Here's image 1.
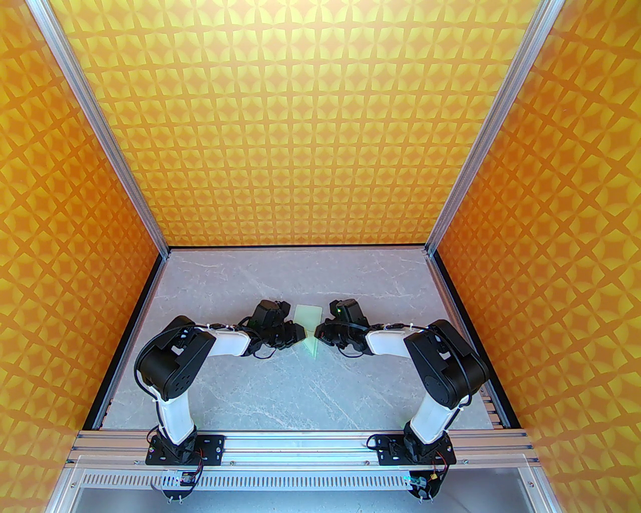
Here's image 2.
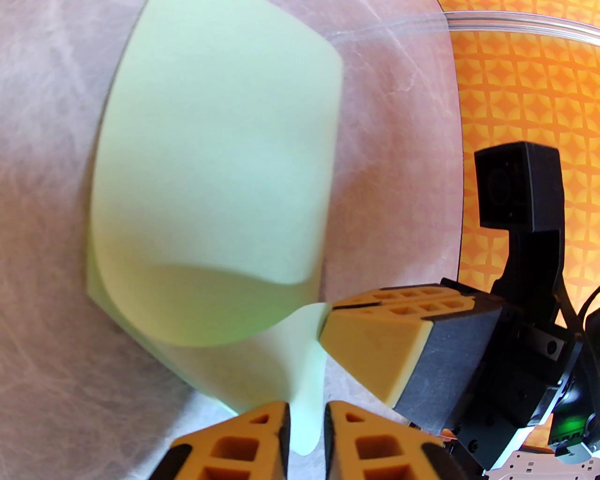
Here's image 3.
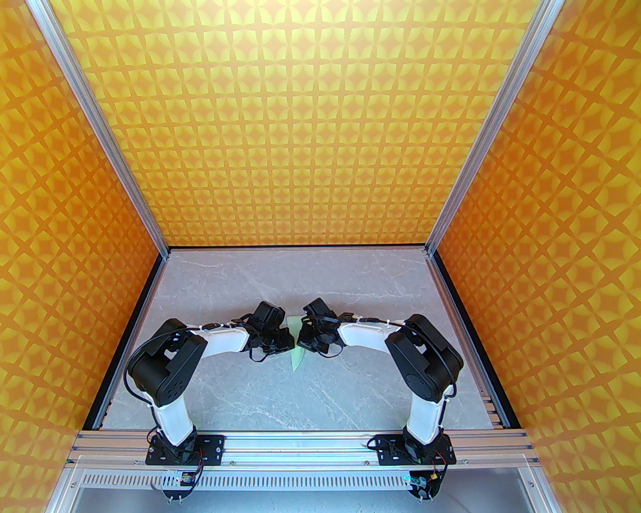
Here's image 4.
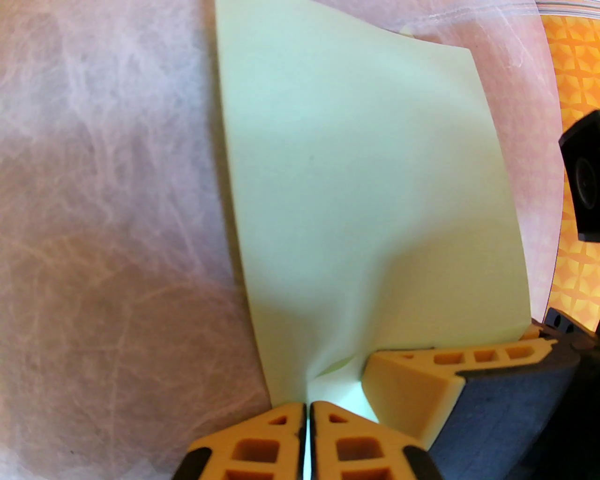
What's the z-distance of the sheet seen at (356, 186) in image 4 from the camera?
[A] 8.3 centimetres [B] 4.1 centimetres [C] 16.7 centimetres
[A]
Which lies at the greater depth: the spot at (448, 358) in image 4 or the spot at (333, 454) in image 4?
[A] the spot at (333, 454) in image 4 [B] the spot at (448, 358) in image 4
[B]
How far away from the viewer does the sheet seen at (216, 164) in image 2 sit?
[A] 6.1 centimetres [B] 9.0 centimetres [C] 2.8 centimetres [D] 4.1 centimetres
[B]
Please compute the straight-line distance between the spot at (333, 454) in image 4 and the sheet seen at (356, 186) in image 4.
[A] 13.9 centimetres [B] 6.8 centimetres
[B]
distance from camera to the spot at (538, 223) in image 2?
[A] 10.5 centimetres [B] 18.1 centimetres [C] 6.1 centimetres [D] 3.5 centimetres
[A]
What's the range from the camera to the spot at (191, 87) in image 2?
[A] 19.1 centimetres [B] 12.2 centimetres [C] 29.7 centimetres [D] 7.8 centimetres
[D]
